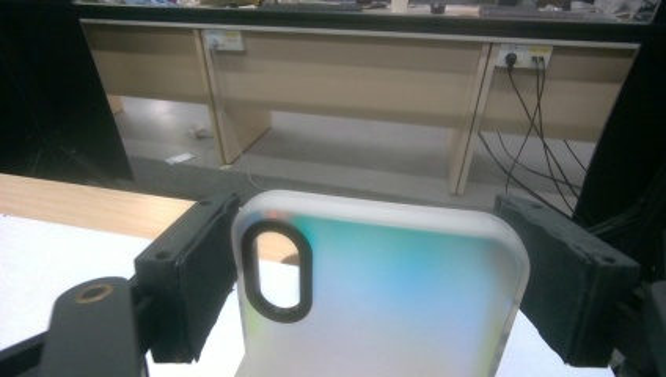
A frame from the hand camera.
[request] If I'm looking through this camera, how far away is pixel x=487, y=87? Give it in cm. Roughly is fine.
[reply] 134cm
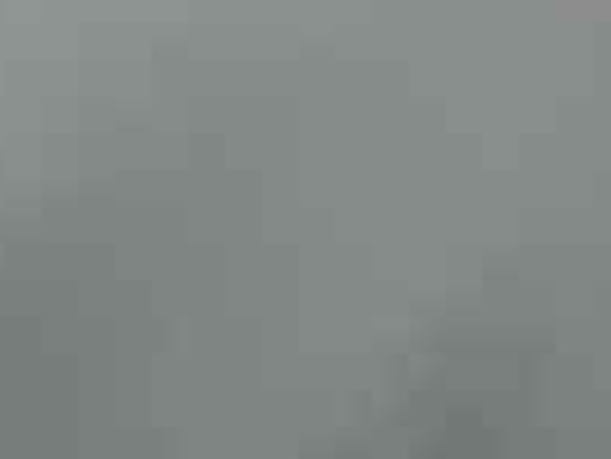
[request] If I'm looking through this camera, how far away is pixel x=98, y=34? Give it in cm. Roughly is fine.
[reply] 24cm
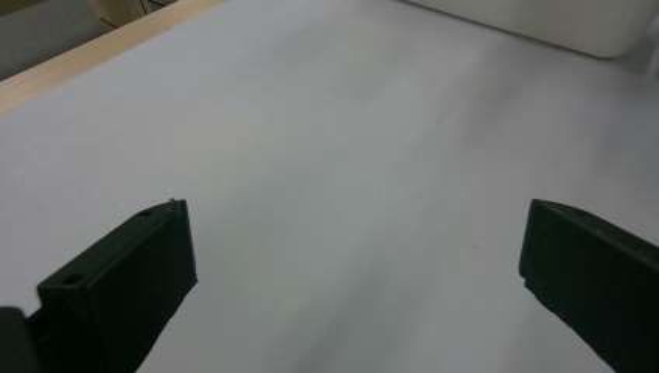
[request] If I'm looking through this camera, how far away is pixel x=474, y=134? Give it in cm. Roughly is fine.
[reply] 25cm
